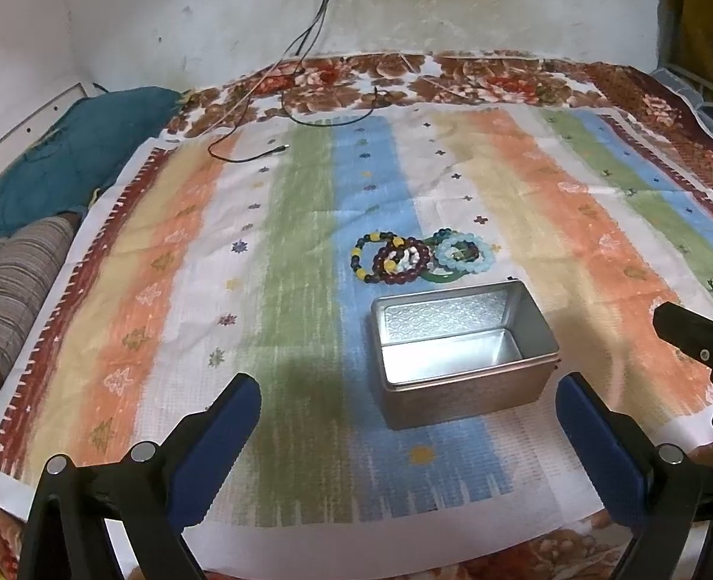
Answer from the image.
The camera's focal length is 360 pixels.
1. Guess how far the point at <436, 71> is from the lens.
Approximately 34.5 inches
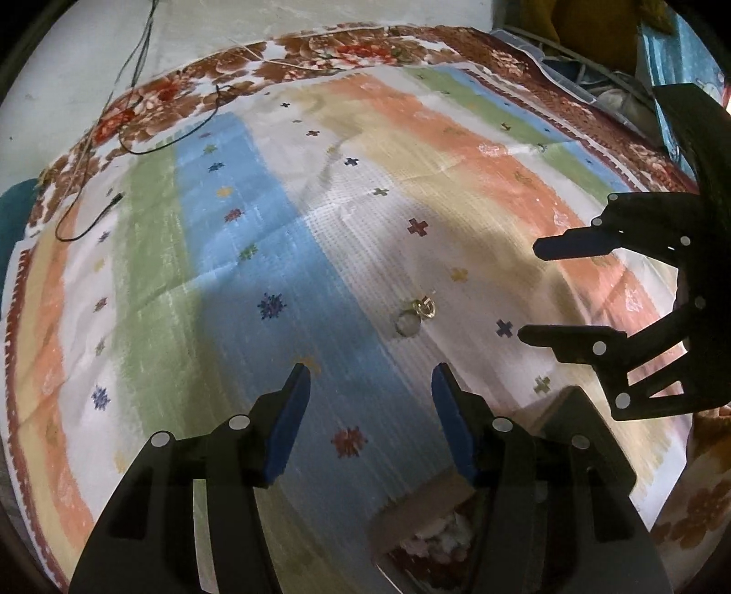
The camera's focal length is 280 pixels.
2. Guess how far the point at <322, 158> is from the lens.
Approximately 11.8 inches
